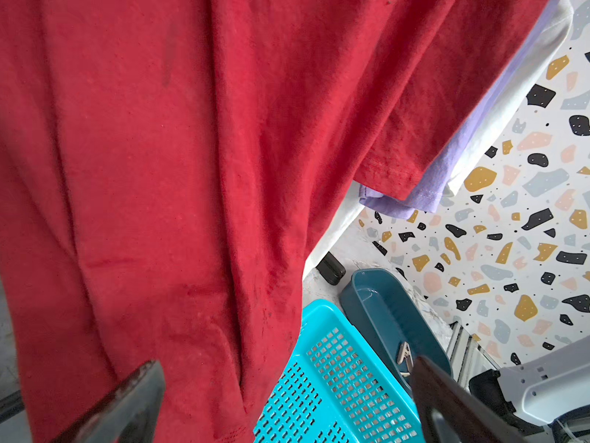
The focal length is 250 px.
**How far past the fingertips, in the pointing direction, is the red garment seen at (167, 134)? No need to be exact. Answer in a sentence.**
Depth-wise, along the approach, the red garment seen at (167, 134) lies in front of the fingers by 7 centimeters.

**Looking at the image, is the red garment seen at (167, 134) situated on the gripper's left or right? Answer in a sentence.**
Horizontally, the red garment seen at (167, 134) is offset from the gripper to the left.

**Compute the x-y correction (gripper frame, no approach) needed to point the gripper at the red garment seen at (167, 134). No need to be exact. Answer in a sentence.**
Aligning the claw with the red garment seen at (167, 134) in the end effector's frame takes 6 centimeters to the left and 7 centimeters up.

